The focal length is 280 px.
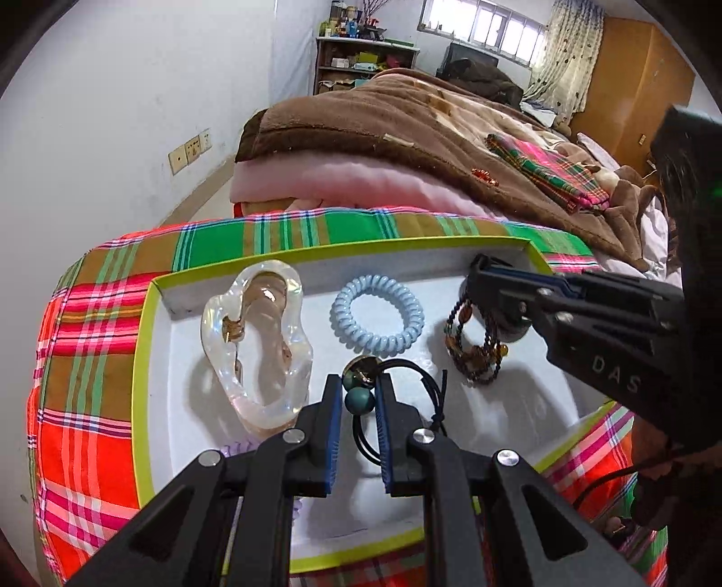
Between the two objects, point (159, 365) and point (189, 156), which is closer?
point (159, 365)

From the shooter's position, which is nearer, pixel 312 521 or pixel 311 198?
pixel 312 521

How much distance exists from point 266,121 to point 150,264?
267 millimetres

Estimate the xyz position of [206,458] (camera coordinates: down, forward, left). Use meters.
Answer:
(0.043, 0.065, 0.044)

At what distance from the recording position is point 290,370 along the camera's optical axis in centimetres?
10.6

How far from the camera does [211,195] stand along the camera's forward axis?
1006mm

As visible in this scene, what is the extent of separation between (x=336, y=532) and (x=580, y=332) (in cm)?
13.1

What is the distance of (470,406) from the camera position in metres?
0.143

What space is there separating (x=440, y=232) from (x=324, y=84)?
2.122 meters

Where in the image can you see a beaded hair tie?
[359, 398]

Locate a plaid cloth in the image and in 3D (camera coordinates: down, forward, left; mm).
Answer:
[289,230], at (-61, 202, 51)

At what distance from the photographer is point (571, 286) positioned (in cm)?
11.5

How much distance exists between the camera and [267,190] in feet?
1.115

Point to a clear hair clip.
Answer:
[257,343]

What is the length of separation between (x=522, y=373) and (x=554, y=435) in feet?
0.165

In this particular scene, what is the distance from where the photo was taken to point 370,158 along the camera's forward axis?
1.001 ft

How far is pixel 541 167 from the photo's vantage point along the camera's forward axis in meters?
0.478

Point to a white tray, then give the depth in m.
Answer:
[156,343], 0.124 m

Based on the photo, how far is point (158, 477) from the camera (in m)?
0.086

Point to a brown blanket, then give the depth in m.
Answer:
(361, 122), 0.312 m

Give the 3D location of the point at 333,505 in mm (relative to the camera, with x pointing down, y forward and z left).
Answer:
(91, 107, 11)

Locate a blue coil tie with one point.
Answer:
[377,319]

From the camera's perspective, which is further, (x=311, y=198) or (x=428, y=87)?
(x=428, y=87)
